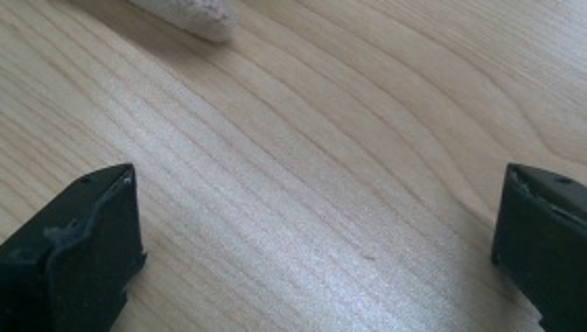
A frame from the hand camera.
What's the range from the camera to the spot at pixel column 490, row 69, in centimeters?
13.2
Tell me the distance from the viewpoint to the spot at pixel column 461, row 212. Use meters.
0.110
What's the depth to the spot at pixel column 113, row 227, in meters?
0.076
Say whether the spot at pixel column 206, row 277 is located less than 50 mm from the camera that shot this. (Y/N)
N
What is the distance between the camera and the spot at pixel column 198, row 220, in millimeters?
107
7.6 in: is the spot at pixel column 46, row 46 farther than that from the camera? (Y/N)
N
